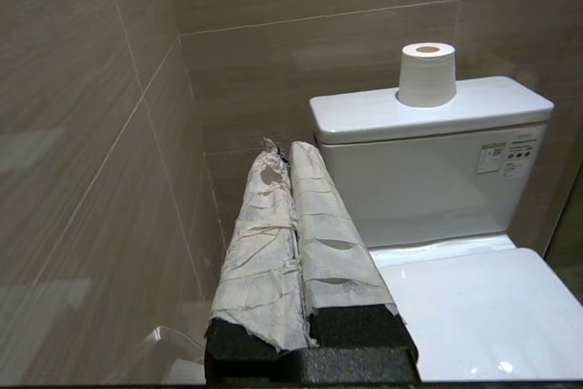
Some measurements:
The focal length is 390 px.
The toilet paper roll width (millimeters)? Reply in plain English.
The width of the toilet paper roll is 96 mm.

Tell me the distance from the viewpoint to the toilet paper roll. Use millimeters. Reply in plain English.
From the viewpoint of this photo, the toilet paper roll is 698 mm away.

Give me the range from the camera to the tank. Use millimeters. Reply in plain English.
The distance between the camera and the tank comes out to 732 mm.

